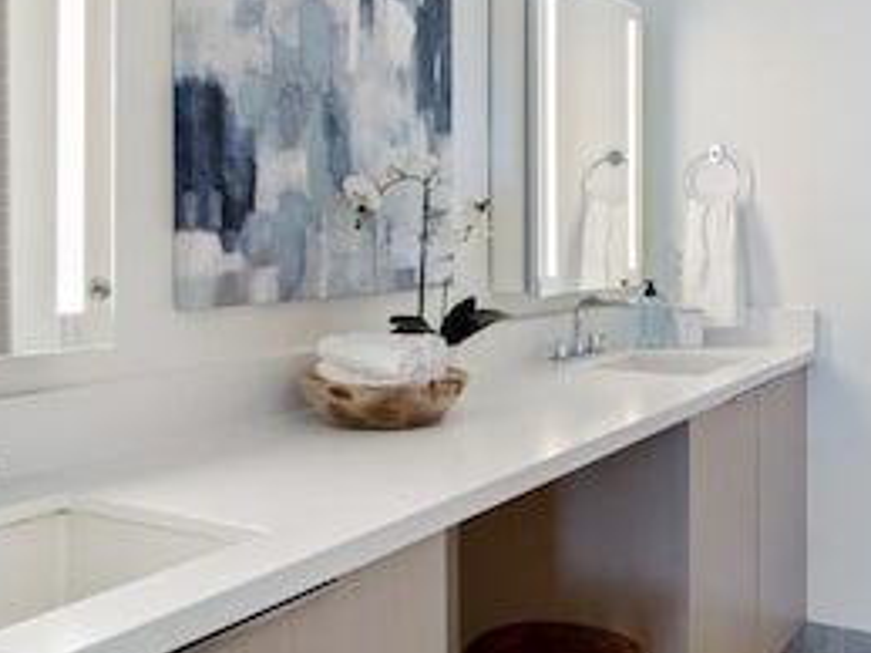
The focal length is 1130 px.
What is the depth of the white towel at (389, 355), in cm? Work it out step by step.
Edge pixels: (315, 358), (448, 358)
Actual span ≈ 21.8 cm
Span in the image = 448 - 315 = 133 px
Depth = focal length * actual span / span in the image = 1130 * 21.8 / 133 = 185.2 cm
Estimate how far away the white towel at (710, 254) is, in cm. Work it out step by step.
Edge pixels: (711, 197), (711, 327)
Actual span ≈ 34.8 cm
Span in the image = 327 - 197 = 130 px
Depth = focal length * actual span / span in the image = 1130 * 34.8 / 130 = 302.5 cm
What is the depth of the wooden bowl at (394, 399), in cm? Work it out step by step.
Edge pixels: (303, 391), (465, 388)
Actual span ≈ 26.3 cm
Span in the image = sqrt((465 - 303)^2 + (391 - 388)^2) = 162 px
Depth = focal length * actual span / span in the image = 1130 * 26.3 / 162 = 183.5 cm
